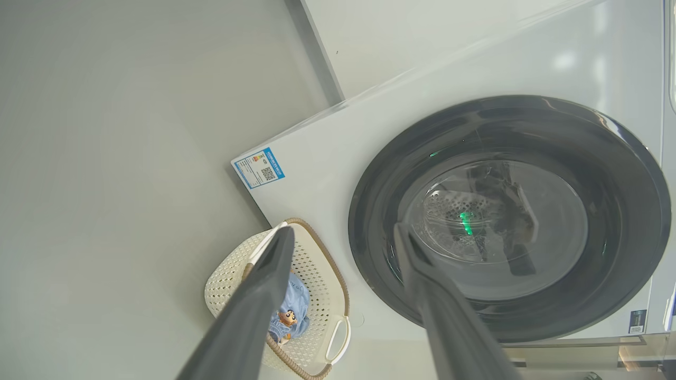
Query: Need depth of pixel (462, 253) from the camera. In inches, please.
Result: 20.7 in
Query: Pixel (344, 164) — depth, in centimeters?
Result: 46.5 cm
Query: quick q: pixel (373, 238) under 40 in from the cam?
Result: yes
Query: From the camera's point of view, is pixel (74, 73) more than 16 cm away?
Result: yes
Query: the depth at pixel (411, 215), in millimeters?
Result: 492 mm
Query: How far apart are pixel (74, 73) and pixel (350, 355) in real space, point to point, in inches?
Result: 36.1 in
